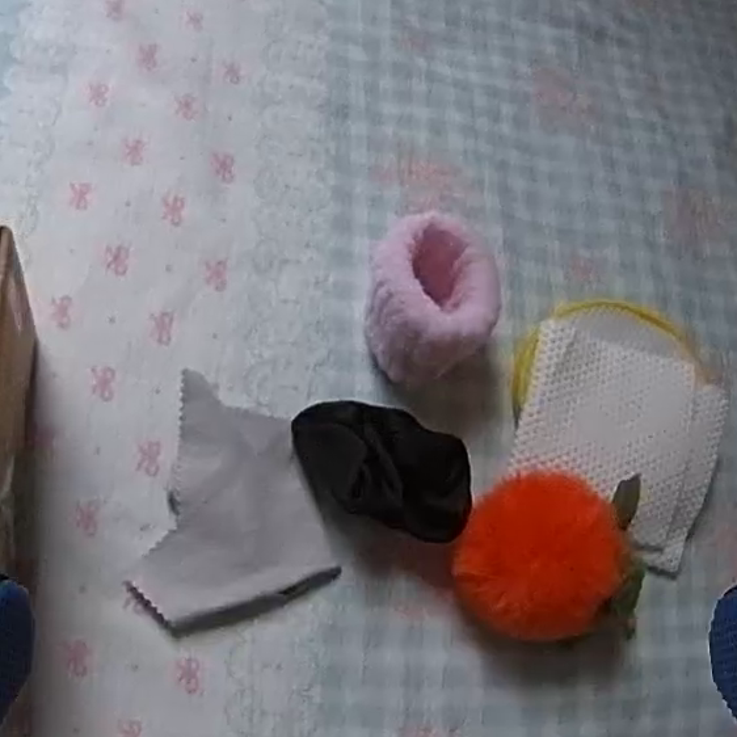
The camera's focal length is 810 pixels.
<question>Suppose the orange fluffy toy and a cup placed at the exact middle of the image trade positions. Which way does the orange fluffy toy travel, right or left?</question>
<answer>left</answer>
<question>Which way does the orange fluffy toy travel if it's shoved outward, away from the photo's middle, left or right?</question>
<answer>right</answer>
